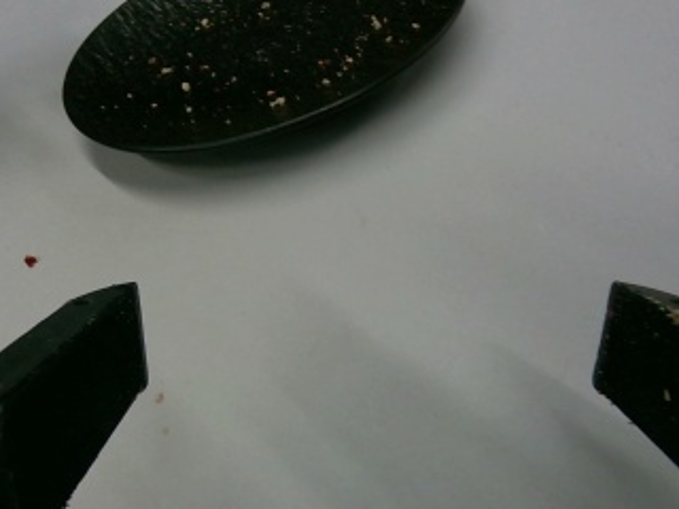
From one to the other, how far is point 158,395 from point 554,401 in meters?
0.11

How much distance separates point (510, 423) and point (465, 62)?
0.525ft

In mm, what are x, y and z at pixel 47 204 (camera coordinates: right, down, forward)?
(-138, -24, 212)

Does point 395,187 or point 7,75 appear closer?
point 395,187

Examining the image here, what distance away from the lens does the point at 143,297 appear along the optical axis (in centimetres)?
16.5

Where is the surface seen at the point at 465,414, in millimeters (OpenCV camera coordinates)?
(32, 41, 119)

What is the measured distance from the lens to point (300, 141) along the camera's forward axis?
20.0 cm

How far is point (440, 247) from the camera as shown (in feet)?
0.50

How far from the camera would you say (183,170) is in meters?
0.20

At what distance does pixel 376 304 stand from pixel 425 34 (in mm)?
117

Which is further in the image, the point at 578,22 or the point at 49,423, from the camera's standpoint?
the point at 578,22

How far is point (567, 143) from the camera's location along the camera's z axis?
168mm

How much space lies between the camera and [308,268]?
15.8cm

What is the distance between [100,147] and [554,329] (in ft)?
0.73

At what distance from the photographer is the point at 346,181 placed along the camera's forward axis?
0.18 meters

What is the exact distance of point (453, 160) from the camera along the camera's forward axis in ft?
0.57

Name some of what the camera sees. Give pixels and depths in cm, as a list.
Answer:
- plate (238, 73): 22.7 cm

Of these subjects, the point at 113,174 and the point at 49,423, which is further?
the point at 113,174
